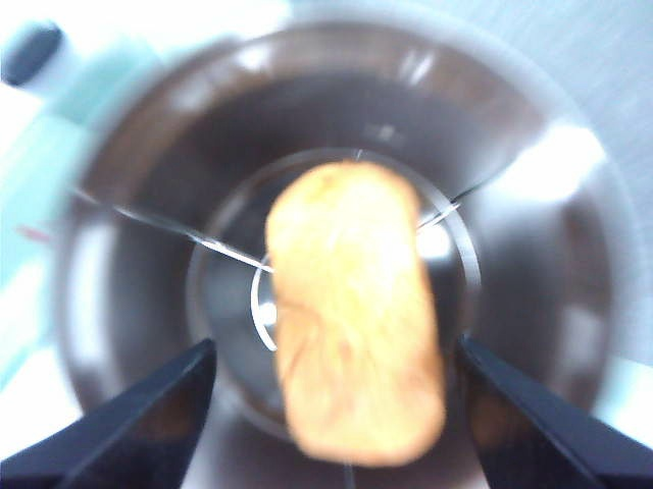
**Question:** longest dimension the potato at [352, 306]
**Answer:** about 85mm

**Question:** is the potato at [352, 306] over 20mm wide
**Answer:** yes

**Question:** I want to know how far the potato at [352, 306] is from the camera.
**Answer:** about 126mm

